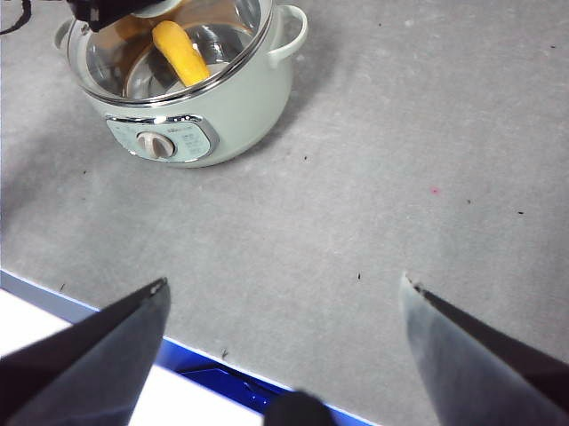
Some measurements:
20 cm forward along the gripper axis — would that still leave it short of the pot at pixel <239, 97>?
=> Yes.
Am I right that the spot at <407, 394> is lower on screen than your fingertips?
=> Yes.
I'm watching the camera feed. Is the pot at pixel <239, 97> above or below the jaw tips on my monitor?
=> Above.
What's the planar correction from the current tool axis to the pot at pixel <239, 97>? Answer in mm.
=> 55 mm left, 32 mm up.
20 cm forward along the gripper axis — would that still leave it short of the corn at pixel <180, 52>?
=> Yes.
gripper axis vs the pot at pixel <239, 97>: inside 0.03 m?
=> No.
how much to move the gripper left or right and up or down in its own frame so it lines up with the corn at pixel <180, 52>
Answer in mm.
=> 133 mm left, 75 mm up.
